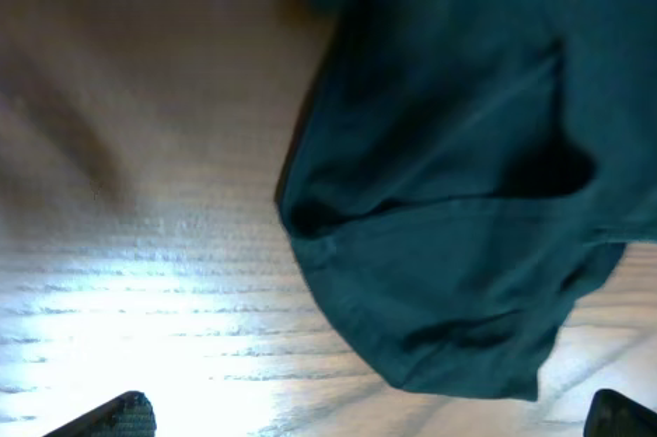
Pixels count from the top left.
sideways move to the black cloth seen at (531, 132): right 7 cm
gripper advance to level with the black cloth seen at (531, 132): 13 cm
